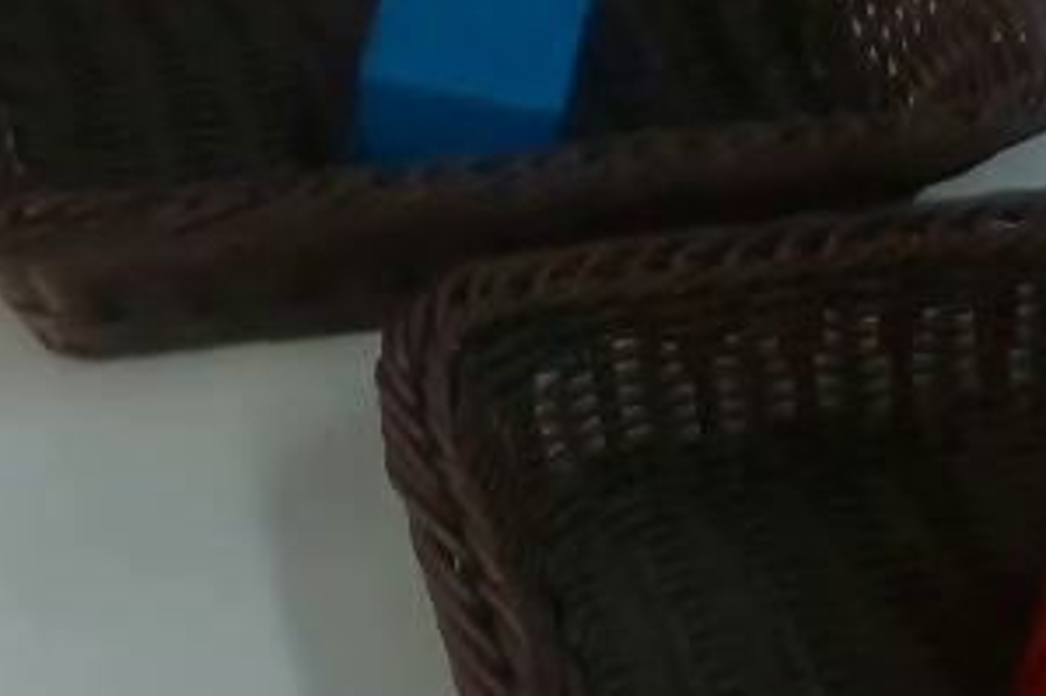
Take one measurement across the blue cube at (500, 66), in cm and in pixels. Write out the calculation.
Actual size ≈ 5.1 cm
Edges: (365, 41), (578, 81)
Size in the image = sqrt((578 - 365)^2 + (81 - 41)^2) = 217 px
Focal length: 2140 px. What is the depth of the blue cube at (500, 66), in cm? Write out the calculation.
Distance = focal length * actual size / size in the image = 2140 * 5.1 / 217 = 50.3 cm
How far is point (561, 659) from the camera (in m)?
0.464
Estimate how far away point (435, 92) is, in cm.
50.2
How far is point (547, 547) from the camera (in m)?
0.487
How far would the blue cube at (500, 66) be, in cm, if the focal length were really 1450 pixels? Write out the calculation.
Distance = focal length * actual size / size in the image = 1450 * 5.1 / 217 = 34.1 cm
